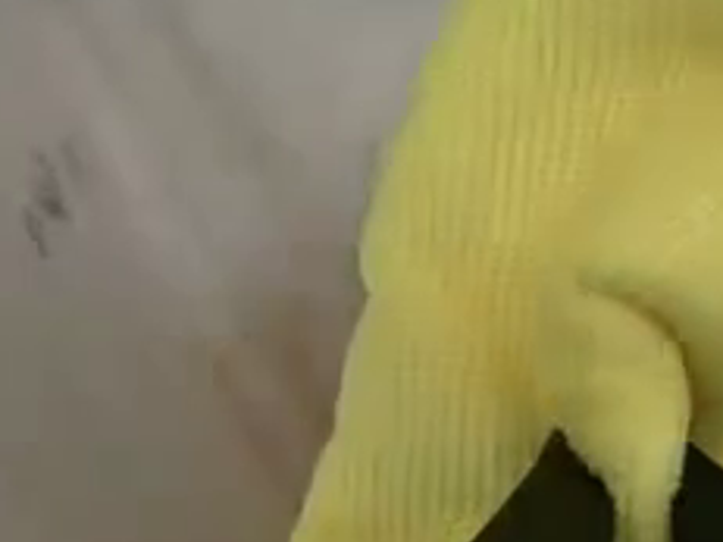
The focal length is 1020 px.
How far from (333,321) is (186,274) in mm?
22

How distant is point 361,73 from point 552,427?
77 millimetres

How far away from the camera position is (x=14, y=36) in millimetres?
153

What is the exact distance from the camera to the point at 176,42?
0.153m

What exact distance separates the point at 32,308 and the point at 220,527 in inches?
1.58

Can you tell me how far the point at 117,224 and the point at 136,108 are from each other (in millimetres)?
17

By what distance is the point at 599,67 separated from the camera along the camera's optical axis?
0.331 feet

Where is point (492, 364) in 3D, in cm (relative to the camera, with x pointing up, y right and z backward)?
(-0.9, 1.3, -9.5)

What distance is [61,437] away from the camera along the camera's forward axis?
0.148 m

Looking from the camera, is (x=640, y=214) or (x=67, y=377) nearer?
(x=640, y=214)

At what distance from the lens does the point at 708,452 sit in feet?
0.306

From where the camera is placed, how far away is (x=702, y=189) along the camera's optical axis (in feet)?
0.311

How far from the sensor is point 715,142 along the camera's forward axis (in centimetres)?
9.7

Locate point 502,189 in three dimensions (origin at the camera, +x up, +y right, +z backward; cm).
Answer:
(0.8, 1.4, -10.0)

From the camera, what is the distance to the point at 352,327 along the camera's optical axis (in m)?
0.149

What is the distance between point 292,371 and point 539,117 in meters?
0.063

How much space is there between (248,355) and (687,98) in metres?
0.075

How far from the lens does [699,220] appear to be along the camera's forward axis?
93mm

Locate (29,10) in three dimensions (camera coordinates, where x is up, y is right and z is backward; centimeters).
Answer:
(3.6, -4.6, -15.3)

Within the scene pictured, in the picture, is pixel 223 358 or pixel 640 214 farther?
pixel 223 358
